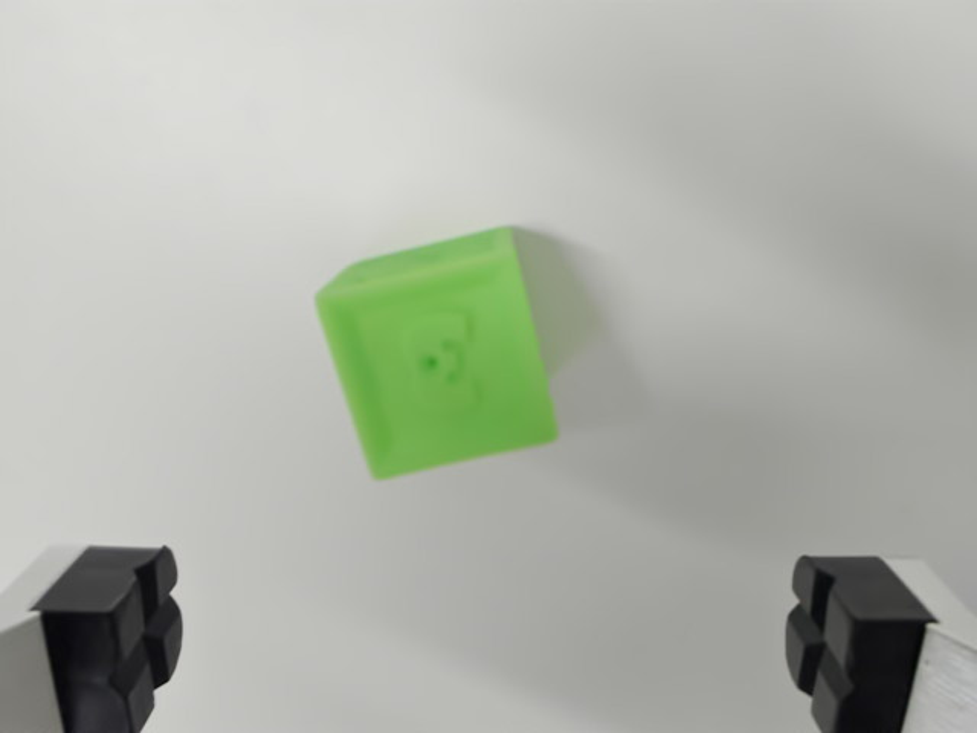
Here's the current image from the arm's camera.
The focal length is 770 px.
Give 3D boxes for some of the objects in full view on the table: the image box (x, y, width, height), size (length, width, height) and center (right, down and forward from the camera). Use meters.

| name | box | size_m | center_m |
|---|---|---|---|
| green cube | [316, 229, 241, 249] | [0.056, 0.054, 0.053] | [-0.013, -0.008, 0.230] |

